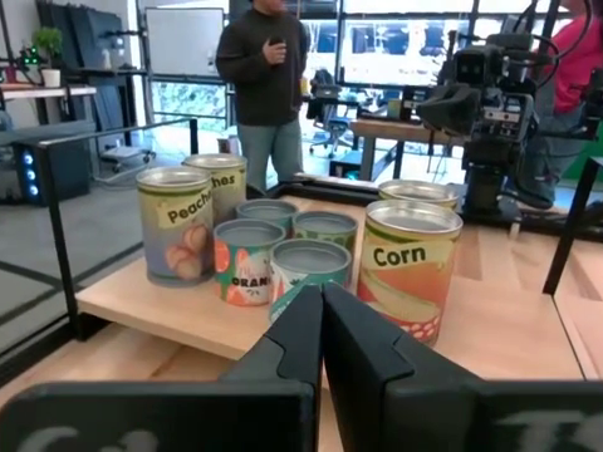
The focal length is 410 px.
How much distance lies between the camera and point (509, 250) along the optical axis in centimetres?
61.9

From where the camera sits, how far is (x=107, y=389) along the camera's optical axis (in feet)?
0.112

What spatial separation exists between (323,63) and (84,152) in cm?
236.8

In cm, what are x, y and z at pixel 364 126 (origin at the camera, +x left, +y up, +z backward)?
(-30.8, 48.8, -201.5)

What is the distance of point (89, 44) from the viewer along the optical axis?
12.069 ft

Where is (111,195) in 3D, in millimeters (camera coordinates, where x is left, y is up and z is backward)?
(1579, 255, -3295)

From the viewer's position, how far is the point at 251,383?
36mm

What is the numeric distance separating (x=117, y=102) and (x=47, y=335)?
4.114 meters

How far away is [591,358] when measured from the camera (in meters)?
0.390

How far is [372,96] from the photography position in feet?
12.814

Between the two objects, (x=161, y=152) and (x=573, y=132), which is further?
(x=161, y=152)

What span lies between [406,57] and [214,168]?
3.941 meters

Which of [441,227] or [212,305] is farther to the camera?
[212,305]

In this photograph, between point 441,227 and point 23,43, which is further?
point 23,43

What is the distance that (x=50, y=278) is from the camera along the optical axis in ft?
6.504

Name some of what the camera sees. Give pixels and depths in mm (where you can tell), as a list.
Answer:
- person (265, 63)
- cans (410, 271): 279 mm

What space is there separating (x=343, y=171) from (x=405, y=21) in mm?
1935

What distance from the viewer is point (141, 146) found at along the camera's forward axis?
4045mm
